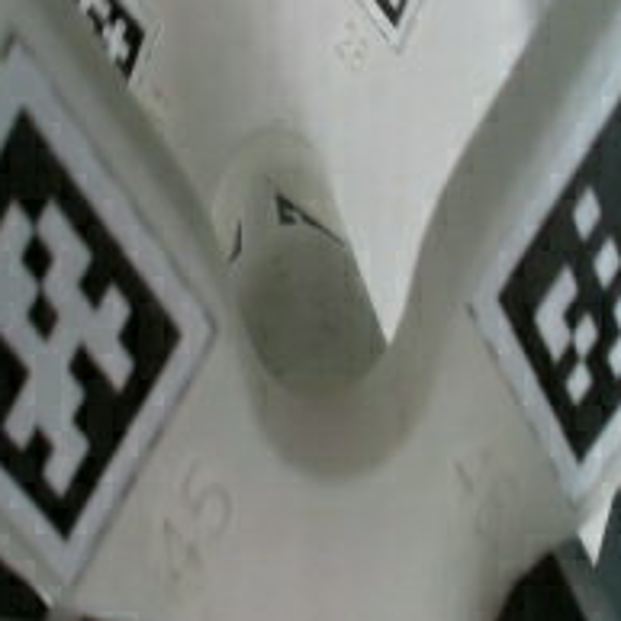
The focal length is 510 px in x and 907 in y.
Of the two, the surface at 213,503 and the surface at 310,82, the farther is the surface at 310,82.
From the camera's viewpoint, the farther of the surface at 242,484 and the surface at 316,352 is the surface at 316,352.
Seen from the camera, the surface at 220,426 lies at a depth of 2.4 inches.
In this image, the depth of the surface at 435,516 is roughly 2.6 inches.
The z-distance from the camera to the surface at 426,471 is 2.5 inches.
